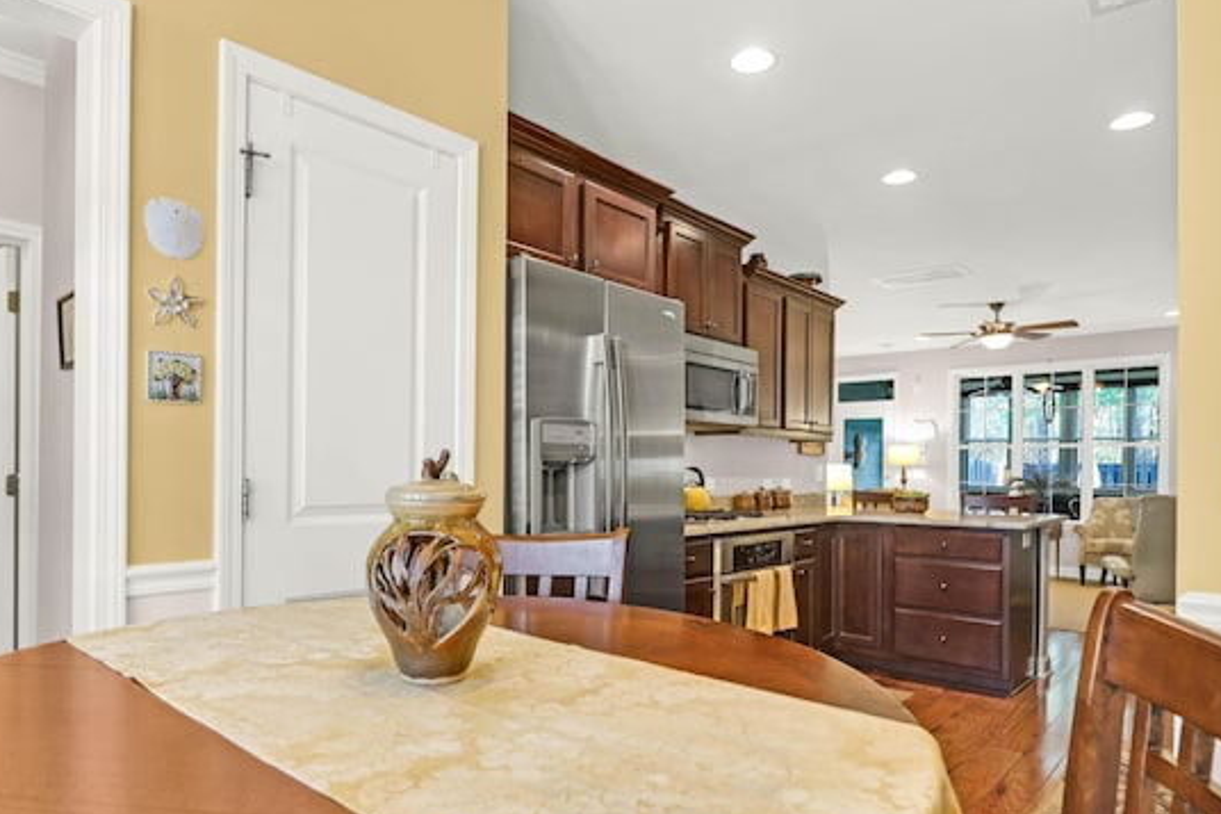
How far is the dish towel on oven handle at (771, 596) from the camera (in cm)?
386.8
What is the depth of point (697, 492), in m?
4.234
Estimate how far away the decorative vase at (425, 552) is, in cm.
93.4
